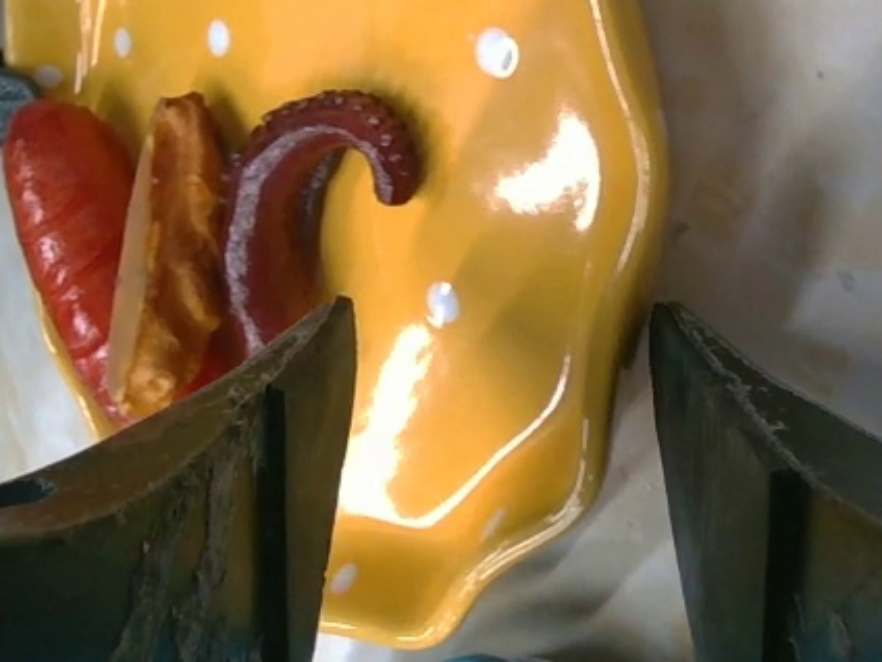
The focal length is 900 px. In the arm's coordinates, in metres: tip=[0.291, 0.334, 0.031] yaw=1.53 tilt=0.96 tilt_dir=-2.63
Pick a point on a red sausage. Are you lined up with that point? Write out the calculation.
Red sausage: at (67, 163)
Where the gripper would land if lowered vertically: (531, 320)
Error right in the picture ≈ -0.124 m
Error up in the picture ≈ 0.024 m
Picture right, in the arm's axes = (cos(yaw), sin(yaw)) = (cos(1.53), sin(1.53)) = (0.041, 0.999)
Picture up, in the arm's axes = (-sin(yaw), cos(yaw)) = (-0.999, 0.041)
Move = error right × picture right + error up × picture up = -0.124 × (0.041, 0.999) + 0.024 × (-0.999, 0.041) = (-0.029, -0.123) m
Goal = tip + move = (0.291, 0.334) + (-0.029, -0.123) = (0.262, 0.211) m
Length of the move = √((-0.029)² + (-0.123)²) = 0.126 m
Lined up (within 0.02 m)? 0.126 ≥ 0.02, so no
